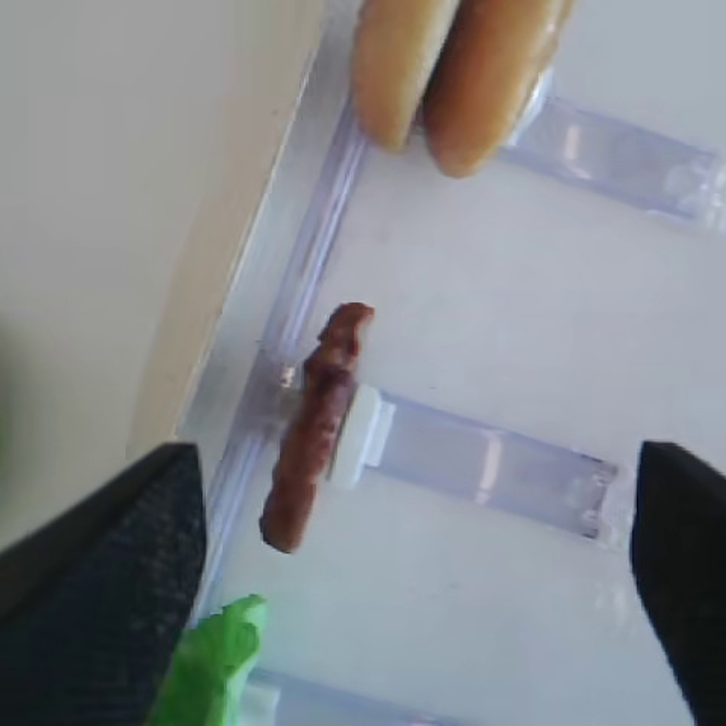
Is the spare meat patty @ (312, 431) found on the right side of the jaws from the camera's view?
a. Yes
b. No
b
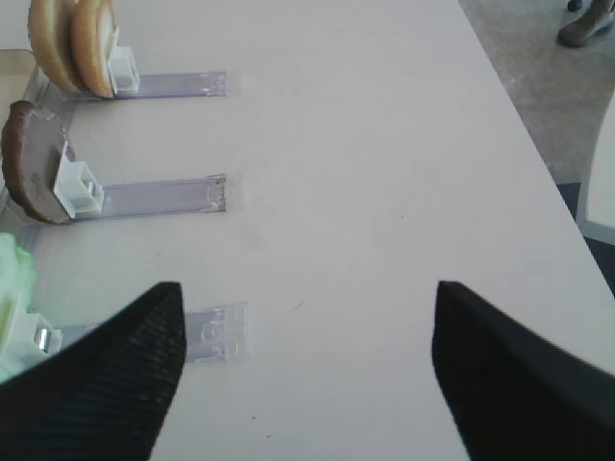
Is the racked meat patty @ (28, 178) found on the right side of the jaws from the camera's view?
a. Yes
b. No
b
